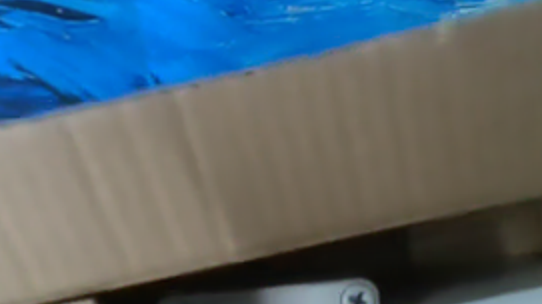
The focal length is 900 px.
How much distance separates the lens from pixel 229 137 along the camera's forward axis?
21.8cm

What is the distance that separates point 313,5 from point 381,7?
2.9 cm

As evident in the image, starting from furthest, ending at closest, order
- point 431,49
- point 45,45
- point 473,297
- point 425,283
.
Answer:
point 45,45 > point 425,283 > point 473,297 > point 431,49

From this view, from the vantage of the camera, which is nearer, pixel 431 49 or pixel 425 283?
pixel 431 49

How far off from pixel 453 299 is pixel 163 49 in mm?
164

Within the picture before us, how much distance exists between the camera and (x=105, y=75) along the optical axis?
38.9 cm

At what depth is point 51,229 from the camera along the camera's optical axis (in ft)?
0.75

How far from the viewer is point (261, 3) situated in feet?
1.27

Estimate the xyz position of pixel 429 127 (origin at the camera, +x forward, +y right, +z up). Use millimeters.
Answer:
(222, 39, 6)

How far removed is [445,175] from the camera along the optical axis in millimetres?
229

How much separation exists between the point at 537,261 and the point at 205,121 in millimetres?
186

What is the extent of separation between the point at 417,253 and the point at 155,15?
14.9 centimetres

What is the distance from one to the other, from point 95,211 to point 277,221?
46 mm

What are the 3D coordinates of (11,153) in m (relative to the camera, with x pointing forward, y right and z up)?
(0.216, -0.062, 0.000)

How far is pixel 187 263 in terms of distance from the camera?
237mm

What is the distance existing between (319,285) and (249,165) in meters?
0.08

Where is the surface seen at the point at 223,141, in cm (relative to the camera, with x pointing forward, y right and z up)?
(21.8, -1.2, 0.3)

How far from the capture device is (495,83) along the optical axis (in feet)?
0.71

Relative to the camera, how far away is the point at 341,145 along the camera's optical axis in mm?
222

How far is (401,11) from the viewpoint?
15.05 inches

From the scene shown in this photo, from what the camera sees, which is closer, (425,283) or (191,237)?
(191,237)

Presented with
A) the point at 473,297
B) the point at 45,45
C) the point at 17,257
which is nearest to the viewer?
the point at 17,257
